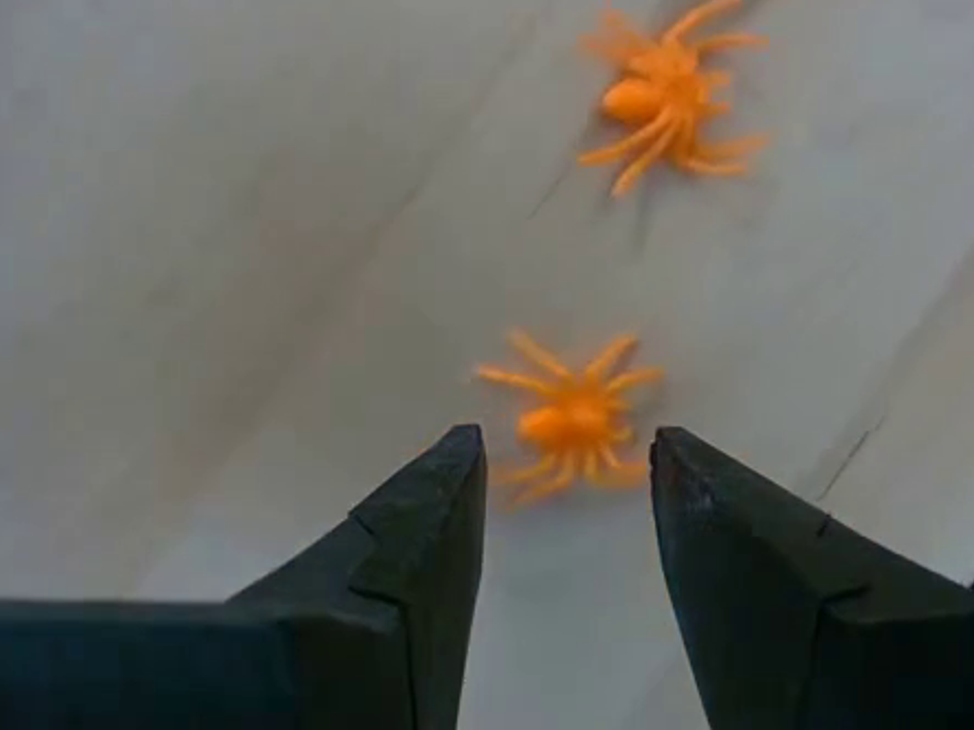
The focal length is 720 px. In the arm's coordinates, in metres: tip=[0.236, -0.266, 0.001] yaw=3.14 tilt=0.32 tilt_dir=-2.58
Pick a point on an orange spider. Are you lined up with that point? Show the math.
Orange spider: at (572, 416)
Spot straight below the gripper: (558, 447)
Error right in the picture ≈ 0.002 m
Error up in the picture ≈ 0.005 m
Picture right, in the arm's axes = (cos(yaw), sin(yaw)) = (cos(3.14), sin(3.14)) = (-1.000, 0.002)
Picture up, in the arm's axes = (-sin(yaw), cos(yaw)) = (-0.002, -1.000)
Move = error right · picture right + error up · picture up = 0.002 · (-1.000, 0.002) + 0.005 · (-0.002, -1.000) = (-0.002, -0.005) m
Target = tip + move = (0.236, -0.266) + (-0.002, -0.005) = (0.234, -0.271) m
Length of the move = √((-0.002)² + (-0.005)²) = 0.005 m
Lined up (within 0.02 m)? 0.005 < 0.02, so yes
